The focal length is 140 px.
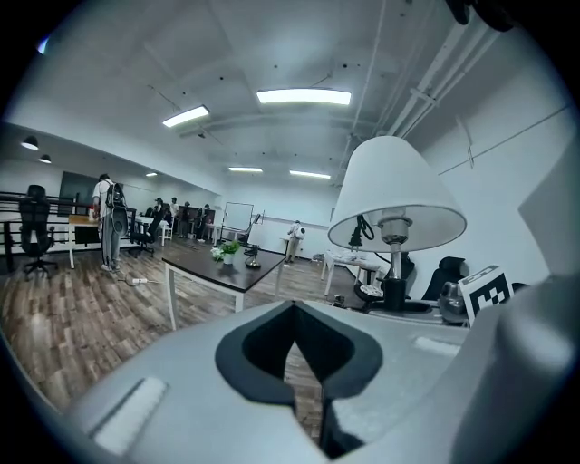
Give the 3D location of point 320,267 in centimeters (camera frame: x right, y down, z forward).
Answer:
(88.0, 102.4, 407.0)

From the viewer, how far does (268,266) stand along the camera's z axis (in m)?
1.212

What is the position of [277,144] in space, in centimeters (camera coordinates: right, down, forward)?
(-35.5, -231.9, 314.5)

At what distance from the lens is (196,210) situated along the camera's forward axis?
457.9 cm

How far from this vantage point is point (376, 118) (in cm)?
168.2

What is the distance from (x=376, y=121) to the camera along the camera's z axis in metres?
1.738

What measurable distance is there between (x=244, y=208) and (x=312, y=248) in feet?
8.592

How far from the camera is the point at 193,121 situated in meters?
2.299

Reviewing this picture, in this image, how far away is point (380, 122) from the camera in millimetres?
1581

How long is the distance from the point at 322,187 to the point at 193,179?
4259mm

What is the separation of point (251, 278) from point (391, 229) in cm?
87.8

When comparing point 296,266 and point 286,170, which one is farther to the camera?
point 286,170

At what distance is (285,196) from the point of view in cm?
472.0

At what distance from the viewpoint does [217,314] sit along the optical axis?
130.9 centimetres

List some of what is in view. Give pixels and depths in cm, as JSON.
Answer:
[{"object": "lamp", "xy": [395, 195], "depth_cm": 11.1}]

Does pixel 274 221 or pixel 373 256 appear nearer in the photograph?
pixel 373 256

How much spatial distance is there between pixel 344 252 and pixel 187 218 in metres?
5.399

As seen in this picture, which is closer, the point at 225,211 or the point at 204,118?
the point at 204,118
